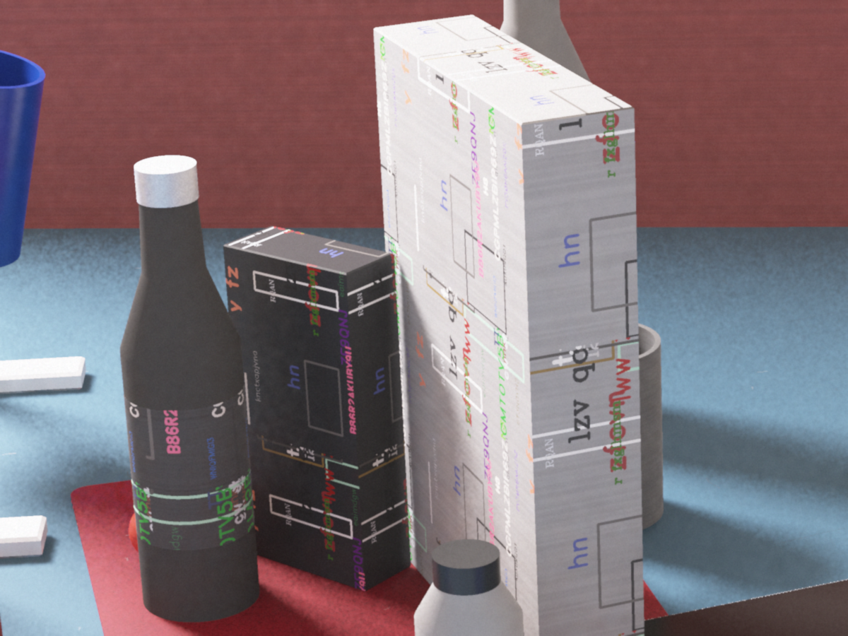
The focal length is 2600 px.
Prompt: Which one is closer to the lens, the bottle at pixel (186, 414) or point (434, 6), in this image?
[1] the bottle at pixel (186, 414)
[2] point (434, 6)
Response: 1

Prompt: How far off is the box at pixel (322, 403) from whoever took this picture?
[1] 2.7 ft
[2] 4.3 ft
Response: 2

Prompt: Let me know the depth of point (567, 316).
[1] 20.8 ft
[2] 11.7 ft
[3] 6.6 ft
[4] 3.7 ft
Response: 4

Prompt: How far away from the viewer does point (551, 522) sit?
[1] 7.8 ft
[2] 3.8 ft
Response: 2

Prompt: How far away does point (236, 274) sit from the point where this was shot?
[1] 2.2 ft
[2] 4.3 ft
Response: 2

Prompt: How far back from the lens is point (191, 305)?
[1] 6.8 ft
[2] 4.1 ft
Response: 2

